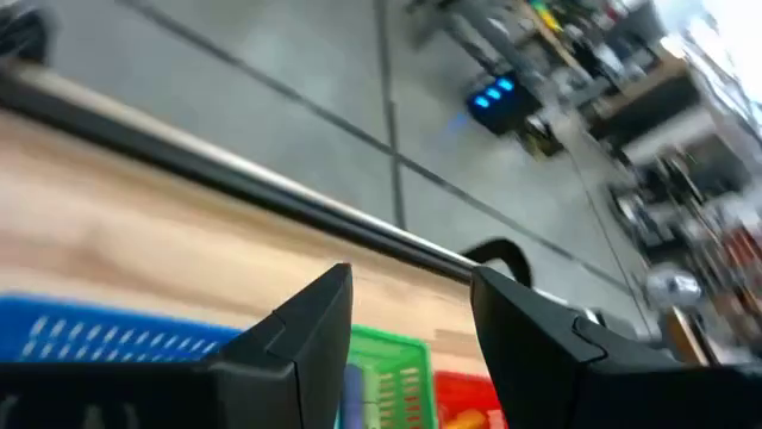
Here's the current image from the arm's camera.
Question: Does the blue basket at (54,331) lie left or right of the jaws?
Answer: Left.

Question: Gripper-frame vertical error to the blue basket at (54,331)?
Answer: Down: 5.4 centimeters.

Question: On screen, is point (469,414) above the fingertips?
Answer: No.

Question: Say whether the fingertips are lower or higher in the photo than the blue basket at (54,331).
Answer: Higher.

